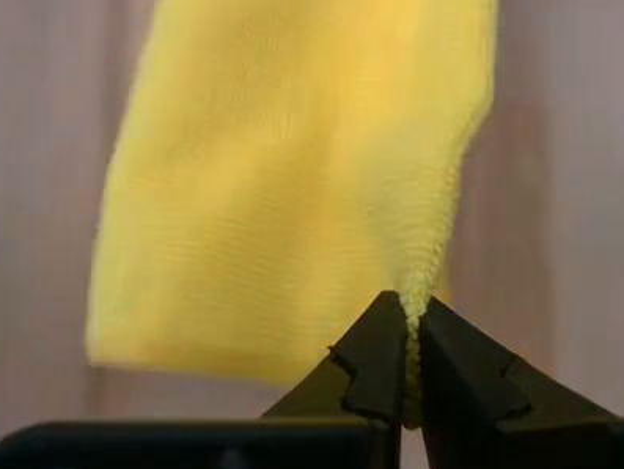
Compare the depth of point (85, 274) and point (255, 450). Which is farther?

Of point (85, 274) and point (255, 450), the more remote from the camera is point (85, 274).

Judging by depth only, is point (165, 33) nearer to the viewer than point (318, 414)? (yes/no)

no

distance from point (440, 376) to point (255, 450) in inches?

Measured in 3D, the distance from point (440, 376) to point (255, 450) is 1.8in.

